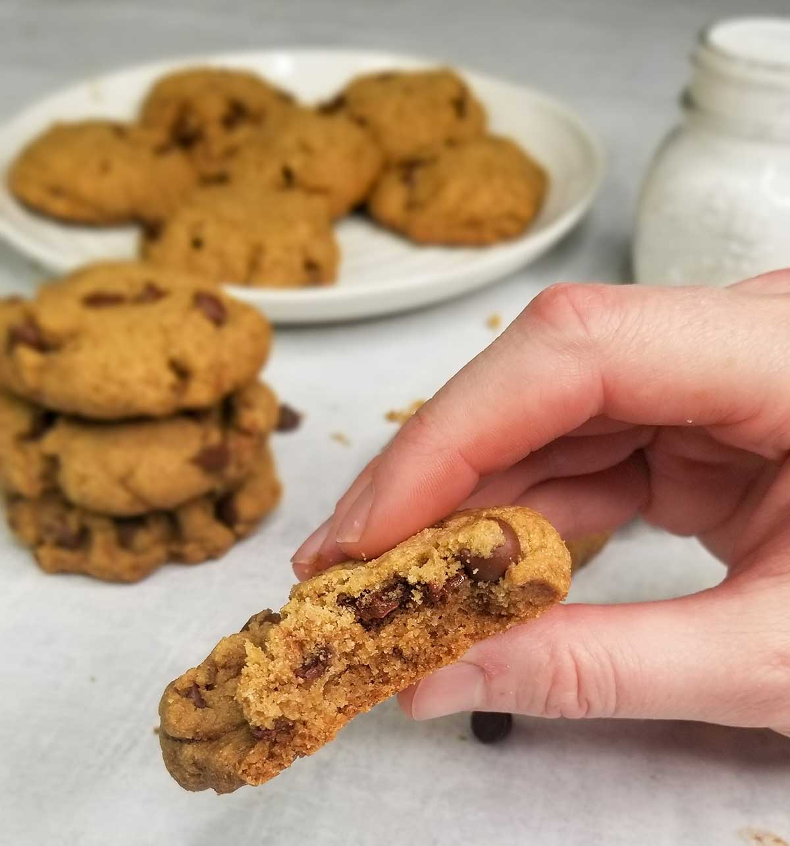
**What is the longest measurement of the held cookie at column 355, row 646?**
69 millimeters

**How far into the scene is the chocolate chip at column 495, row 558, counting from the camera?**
228 millimeters

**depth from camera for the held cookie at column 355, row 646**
233 millimeters

